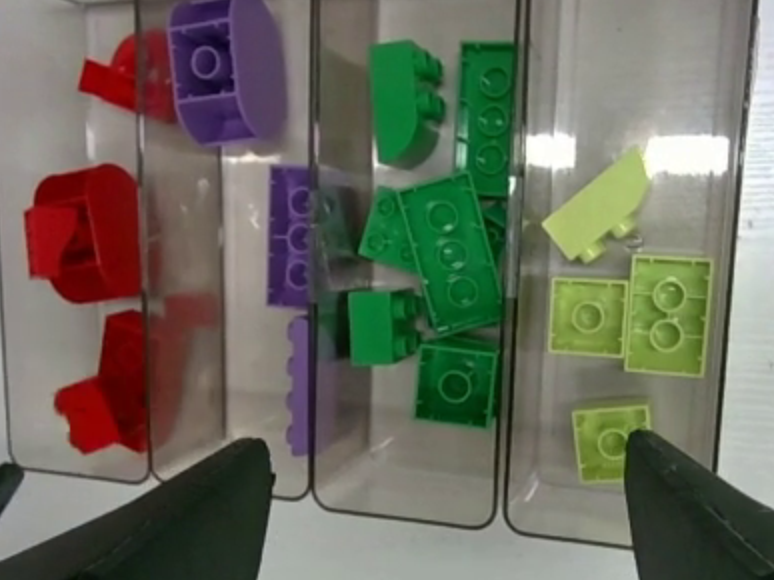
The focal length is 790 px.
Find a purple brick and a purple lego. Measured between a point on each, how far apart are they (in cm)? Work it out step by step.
Purple brick: at (299, 333), depth ≈ 34.5 cm
Purple lego: at (223, 39), depth ≈ 33.3 cm
Difference in the image plane ≈ 12.8 cm
Depth difference = 34.5 - 33.3 = 1.2 cm
Straight-line distance = sqrt(difference in the image plane^2 + depth difference^2) = sqrt(12.8^2 + 1.2^2) = 12.9 cm
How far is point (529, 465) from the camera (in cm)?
36.3
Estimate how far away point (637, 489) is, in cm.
13.7
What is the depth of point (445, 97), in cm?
34.7
